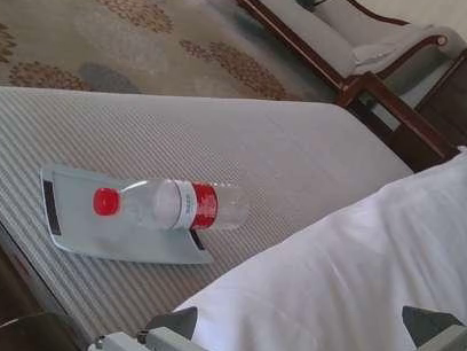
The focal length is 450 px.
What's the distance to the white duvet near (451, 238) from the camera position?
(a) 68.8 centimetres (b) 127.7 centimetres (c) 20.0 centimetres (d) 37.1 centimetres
a
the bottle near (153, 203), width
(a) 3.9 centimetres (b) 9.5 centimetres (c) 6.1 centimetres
c
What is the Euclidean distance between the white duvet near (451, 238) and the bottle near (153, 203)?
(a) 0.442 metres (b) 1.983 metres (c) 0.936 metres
a
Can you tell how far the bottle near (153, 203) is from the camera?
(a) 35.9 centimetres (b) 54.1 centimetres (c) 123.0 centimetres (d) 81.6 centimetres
b
